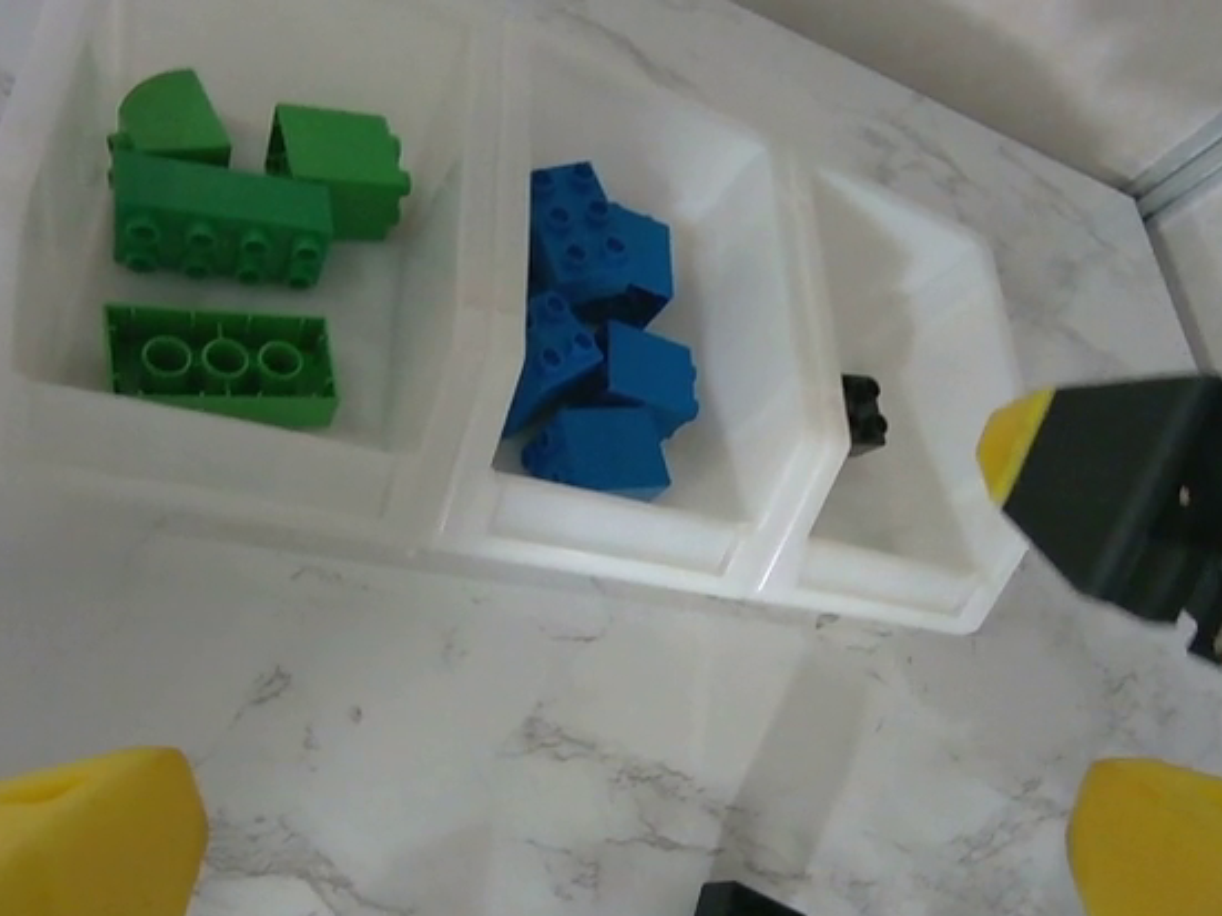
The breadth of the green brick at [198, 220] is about 1.3 in.
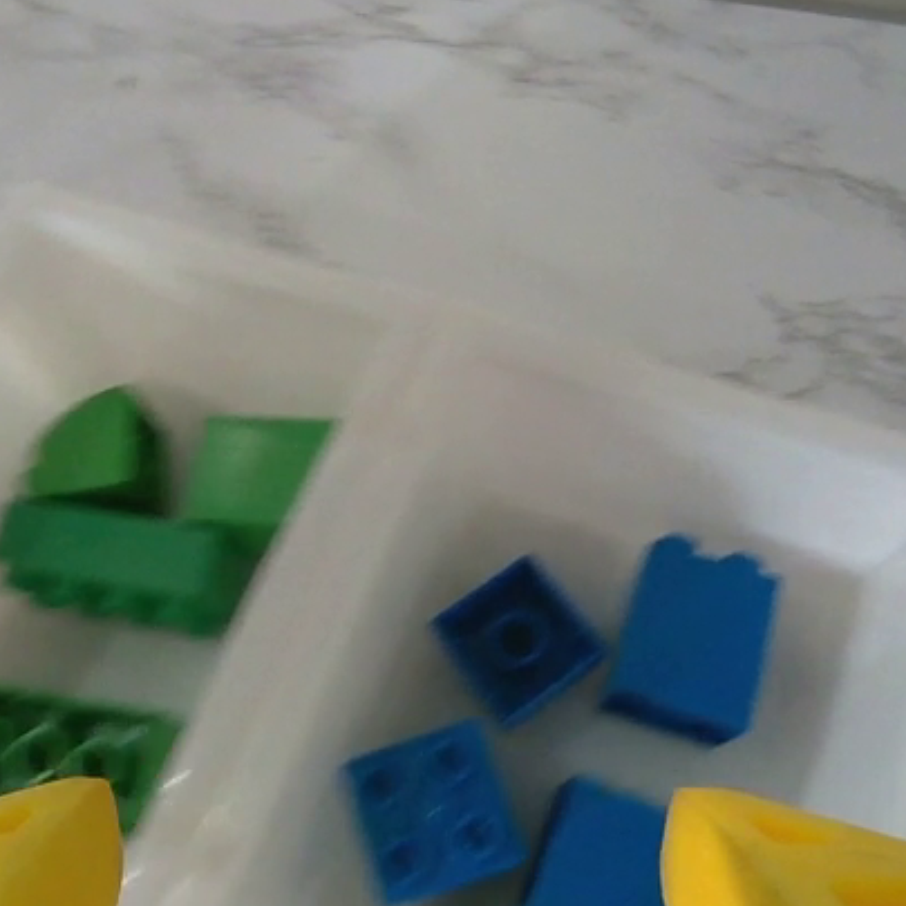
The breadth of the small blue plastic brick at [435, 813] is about 1.2 in.
